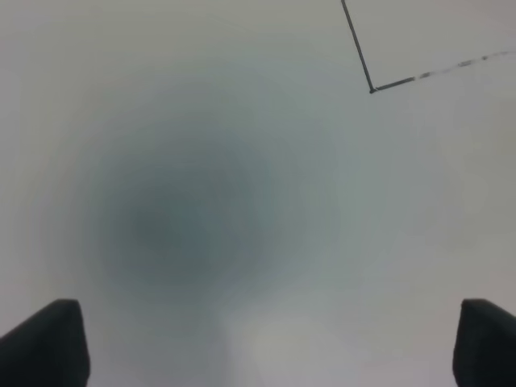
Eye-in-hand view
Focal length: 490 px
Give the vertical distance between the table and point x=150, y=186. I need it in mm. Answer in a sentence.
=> Its height is 0mm.
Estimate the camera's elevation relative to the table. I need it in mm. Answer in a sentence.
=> It's 364mm up.
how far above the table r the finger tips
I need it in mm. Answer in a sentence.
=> The drop is 239mm.
